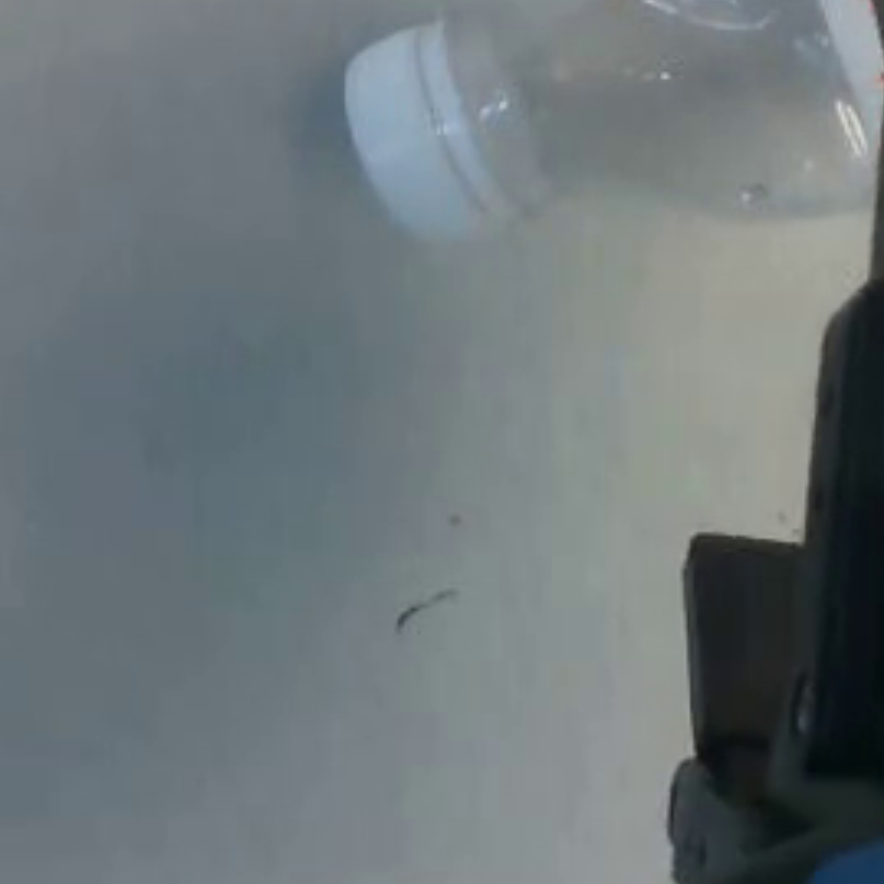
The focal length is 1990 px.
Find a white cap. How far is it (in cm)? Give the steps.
Pixel: (412, 126)
Endpoints: (382, 39), (461, 238)
Apparent span = sqrt((461 - 382)^2 + (238 - 39)^2) = 214 px
Actual span ≈ 3.1 cm
Distance = focal length * actual span / apparent span = 1990 * 3.1 / 214 = 28.8 cm
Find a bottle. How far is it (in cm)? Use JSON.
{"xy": [681, 50], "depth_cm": 27.4}
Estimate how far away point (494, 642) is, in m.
0.42
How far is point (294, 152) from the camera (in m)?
0.34
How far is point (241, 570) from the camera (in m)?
0.40
